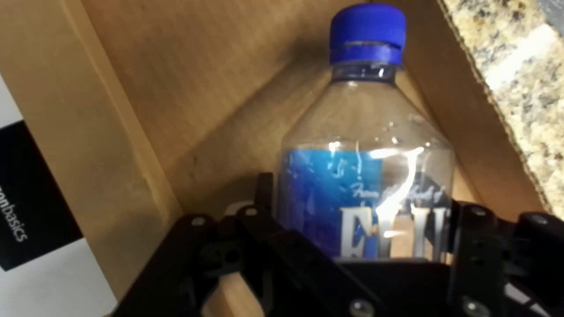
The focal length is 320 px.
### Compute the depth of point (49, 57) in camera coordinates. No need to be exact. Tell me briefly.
Around 0.13 meters.

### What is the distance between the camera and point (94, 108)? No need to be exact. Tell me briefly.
Maybe 0.13 meters.

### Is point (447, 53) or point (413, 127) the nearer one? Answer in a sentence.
I'd say point (413, 127).

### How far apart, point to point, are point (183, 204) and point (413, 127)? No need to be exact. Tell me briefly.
About 0.12 meters, straight-line.

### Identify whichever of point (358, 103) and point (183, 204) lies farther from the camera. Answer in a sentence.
Point (183, 204) is further away.

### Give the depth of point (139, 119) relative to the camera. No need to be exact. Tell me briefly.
0.16 meters.

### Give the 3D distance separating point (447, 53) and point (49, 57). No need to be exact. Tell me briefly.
About 0.17 meters.

